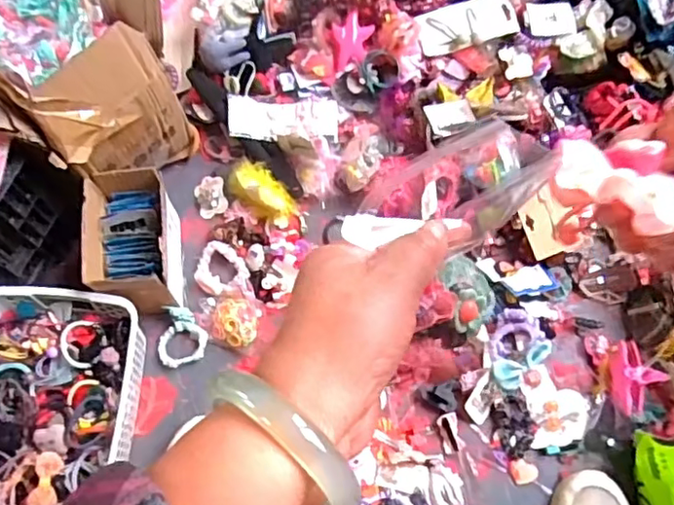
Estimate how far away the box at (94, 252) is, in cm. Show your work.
Edge pixels: (143, 169), (143, 313)
True span ≈ 17.8 cm
Span in pixels = 313 - 169 = 144 px
Focal length ≈ 610 px
Distance from the camera = focal length · true span / span in pixels = 610 · 17.8 / 144 = 75.4 cm
